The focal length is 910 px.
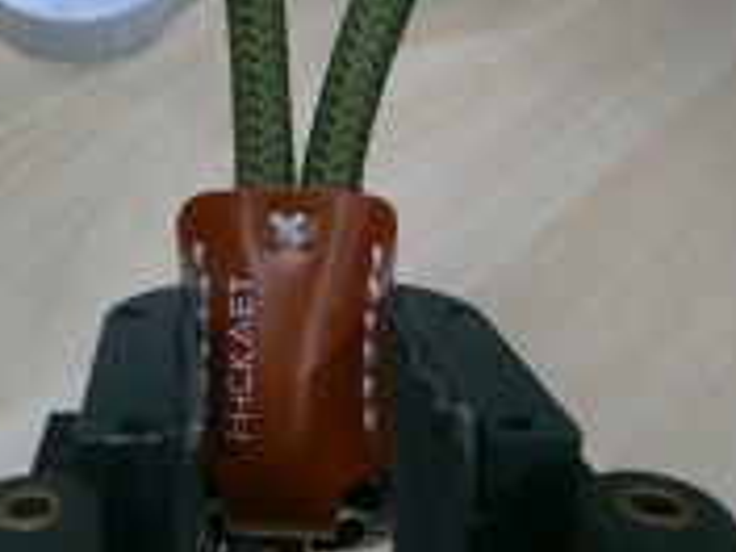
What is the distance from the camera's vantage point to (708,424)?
0.233 meters

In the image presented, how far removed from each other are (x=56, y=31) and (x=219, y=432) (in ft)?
0.607

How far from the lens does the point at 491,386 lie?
3.05 inches

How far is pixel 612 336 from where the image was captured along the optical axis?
24.0 cm

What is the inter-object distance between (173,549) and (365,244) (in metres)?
0.035

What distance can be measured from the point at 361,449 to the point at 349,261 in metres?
0.019

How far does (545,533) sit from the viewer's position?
73 mm

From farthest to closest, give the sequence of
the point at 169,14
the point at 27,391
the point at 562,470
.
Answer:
the point at 169,14, the point at 27,391, the point at 562,470

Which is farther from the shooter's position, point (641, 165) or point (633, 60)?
point (633, 60)

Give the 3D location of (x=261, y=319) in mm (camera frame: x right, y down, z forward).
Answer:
(-10, 4, 87)

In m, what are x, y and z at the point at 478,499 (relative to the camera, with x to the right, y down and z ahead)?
(0.008, 0.017, 0.072)

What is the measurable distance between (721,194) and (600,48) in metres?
0.058

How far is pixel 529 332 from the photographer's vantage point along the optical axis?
0.771ft

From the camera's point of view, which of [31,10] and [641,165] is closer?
[31,10]

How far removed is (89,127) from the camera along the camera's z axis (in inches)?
9.31

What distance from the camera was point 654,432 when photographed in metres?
0.229

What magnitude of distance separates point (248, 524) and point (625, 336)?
17.0 cm

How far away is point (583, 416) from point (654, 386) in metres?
0.021

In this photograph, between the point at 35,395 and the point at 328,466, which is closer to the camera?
the point at 328,466

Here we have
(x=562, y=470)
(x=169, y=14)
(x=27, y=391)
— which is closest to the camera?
(x=562, y=470)

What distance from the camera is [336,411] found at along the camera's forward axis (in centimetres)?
8.9

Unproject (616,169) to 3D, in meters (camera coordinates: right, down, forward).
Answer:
(0.068, -0.030, 0.269)

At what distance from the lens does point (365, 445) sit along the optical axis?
0.090m
